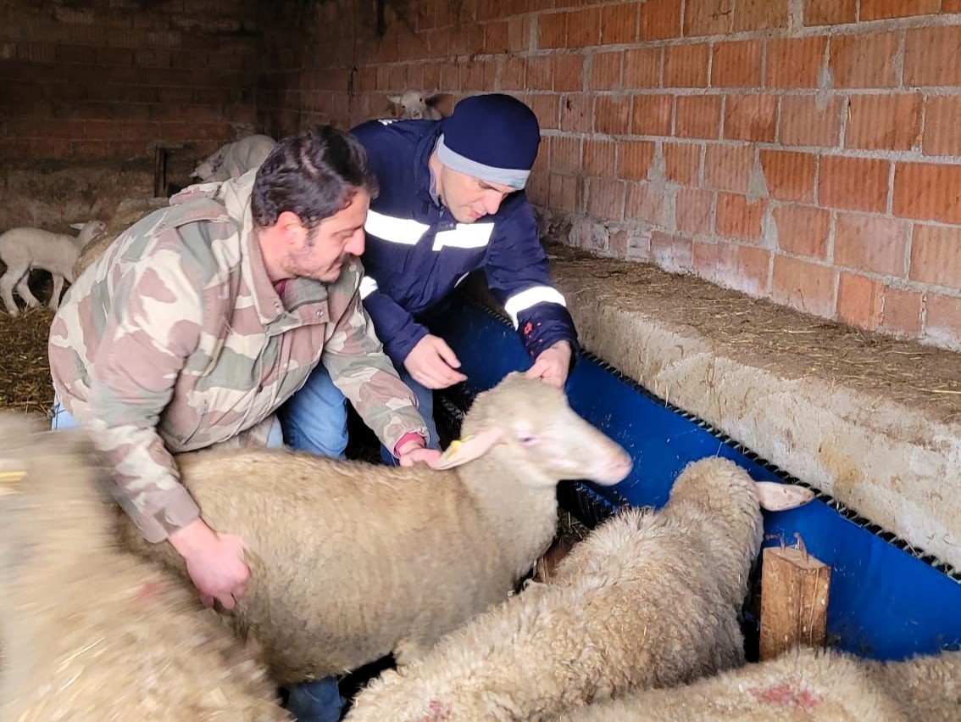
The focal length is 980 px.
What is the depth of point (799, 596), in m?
2.52
